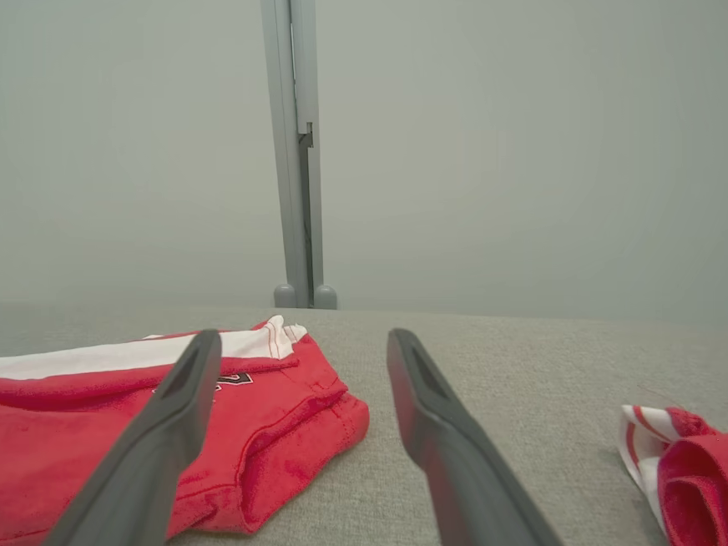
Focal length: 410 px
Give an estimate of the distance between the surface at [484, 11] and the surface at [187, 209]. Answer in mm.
~500 mm
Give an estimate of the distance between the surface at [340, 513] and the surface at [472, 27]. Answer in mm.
~576 mm
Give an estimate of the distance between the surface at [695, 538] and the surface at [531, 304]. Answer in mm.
~561 mm
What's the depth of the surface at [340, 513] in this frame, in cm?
~18.3 cm
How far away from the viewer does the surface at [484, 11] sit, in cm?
~54.9 cm
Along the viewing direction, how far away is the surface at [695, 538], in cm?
~16.9 cm
